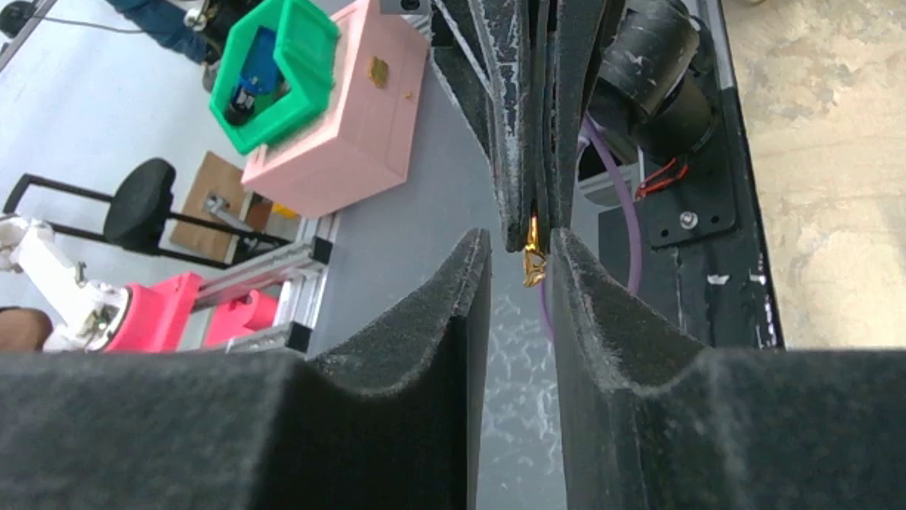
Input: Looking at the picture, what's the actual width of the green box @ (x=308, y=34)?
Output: Roughly 0.175 metres
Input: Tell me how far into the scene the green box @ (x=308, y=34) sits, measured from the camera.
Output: Roughly 0.737 metres
